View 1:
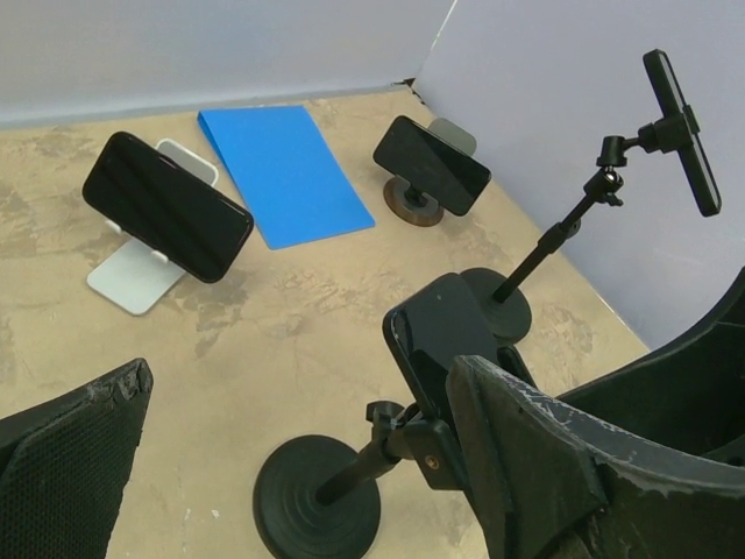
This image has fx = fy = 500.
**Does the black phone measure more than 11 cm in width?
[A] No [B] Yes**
[A] No

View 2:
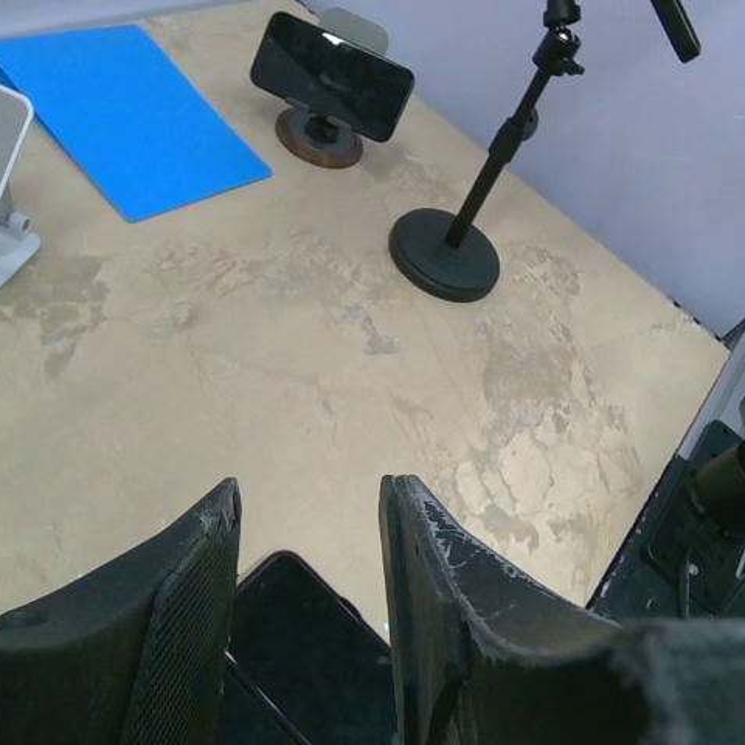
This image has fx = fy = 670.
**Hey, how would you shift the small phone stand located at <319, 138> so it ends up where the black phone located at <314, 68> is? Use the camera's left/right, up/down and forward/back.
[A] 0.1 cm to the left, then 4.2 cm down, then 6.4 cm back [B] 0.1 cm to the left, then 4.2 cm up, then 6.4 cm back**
[B] 0.1 cm to the left, then 4.2 cm up, then 6.4 cm back

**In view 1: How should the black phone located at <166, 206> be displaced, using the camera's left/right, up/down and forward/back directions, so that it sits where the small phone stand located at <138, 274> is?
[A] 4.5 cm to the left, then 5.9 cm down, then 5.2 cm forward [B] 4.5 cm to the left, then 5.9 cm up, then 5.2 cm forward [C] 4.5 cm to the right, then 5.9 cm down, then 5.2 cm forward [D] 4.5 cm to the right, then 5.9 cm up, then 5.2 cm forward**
[A] 4.5 cm to the left, then 5.9 cm down, then 5.2 cm forward

